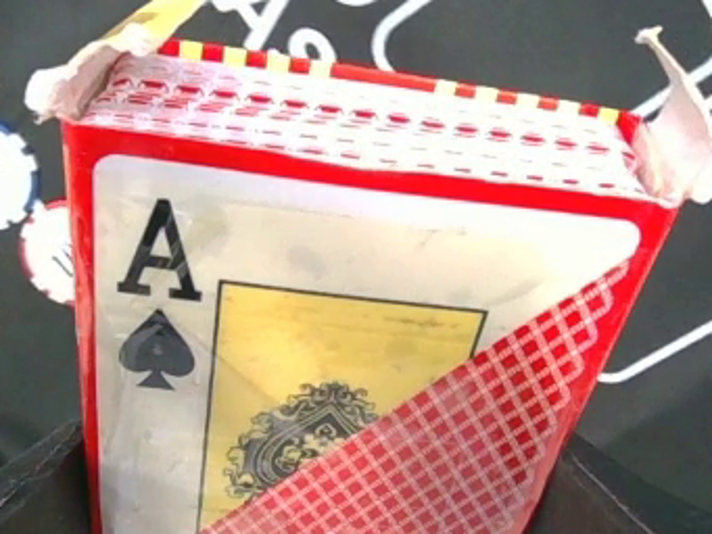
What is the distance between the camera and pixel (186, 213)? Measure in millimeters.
Depth: 102 mm.
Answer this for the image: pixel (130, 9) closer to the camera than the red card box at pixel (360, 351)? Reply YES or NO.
NO
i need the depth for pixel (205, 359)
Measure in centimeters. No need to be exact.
It's about 11 cm away.
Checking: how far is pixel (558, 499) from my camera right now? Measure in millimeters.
It's 122 mm away.
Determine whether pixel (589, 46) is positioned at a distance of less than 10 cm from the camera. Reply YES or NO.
NO
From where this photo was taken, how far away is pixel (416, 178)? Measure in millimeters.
Roughly 100 mm.
